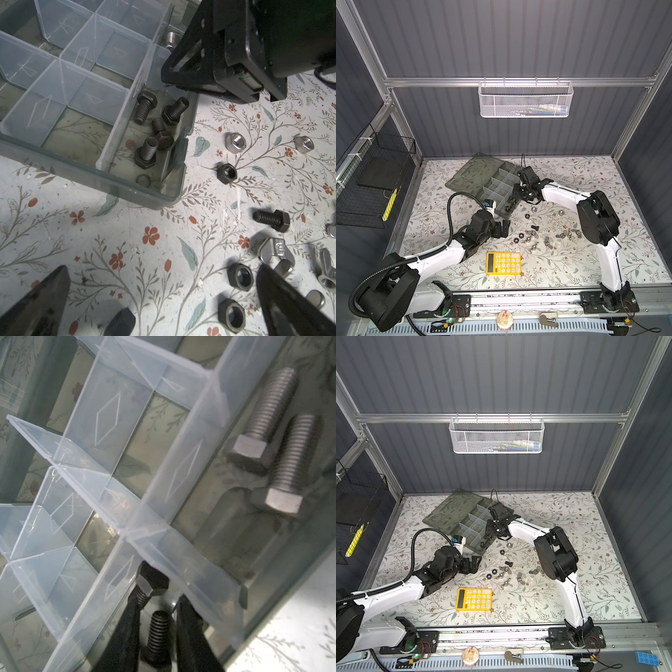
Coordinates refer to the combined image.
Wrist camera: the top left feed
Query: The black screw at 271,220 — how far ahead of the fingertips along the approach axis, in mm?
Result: 102 mm.
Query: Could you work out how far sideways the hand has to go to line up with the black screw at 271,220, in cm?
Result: Right by 12.4 cm.
